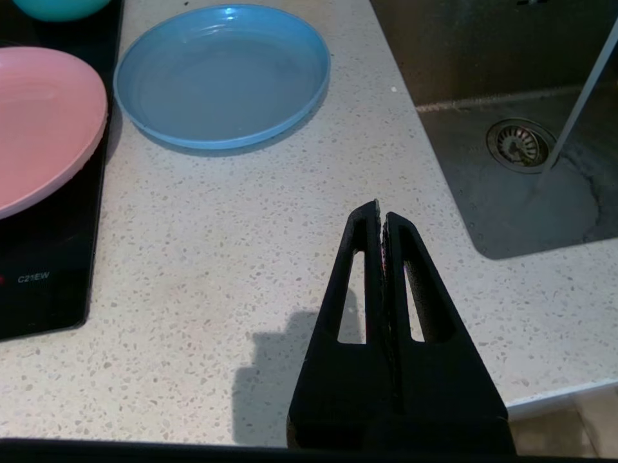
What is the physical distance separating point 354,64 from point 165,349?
12.67 inches

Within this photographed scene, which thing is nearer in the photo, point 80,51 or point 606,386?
point 606,386

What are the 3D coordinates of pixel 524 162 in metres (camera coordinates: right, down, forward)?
(0.337, -0.108, 0.631)

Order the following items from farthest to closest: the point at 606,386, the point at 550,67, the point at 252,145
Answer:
the point at 550,67, the point at 252,145, the point at 606,386

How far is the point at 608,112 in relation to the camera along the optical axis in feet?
2.220

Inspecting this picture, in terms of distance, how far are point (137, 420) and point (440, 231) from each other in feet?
0.789

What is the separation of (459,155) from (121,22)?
1.581ft

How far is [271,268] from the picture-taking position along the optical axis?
30.2 cm

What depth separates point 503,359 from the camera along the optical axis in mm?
261

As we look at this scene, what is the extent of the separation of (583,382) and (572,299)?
5.7cm

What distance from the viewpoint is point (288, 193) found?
1.106 ft

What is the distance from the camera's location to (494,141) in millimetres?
654

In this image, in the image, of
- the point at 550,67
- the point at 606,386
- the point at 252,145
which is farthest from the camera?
the point at 550,67

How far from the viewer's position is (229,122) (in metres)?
0.380

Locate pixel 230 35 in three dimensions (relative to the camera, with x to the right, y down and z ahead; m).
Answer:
(-0.082, -0.209, 0.451)

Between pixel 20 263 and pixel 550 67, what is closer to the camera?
pixel 20 263

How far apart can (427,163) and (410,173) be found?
20 millimetres

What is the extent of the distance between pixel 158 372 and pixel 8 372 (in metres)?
0.095

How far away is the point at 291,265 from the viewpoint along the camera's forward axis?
302 millimetres

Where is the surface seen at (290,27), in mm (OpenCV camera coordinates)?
(-18, -208, 429)

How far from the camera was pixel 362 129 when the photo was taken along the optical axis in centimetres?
37.5

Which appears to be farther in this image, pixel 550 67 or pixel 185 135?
pixel 550 67

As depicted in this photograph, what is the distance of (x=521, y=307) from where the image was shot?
0.278m
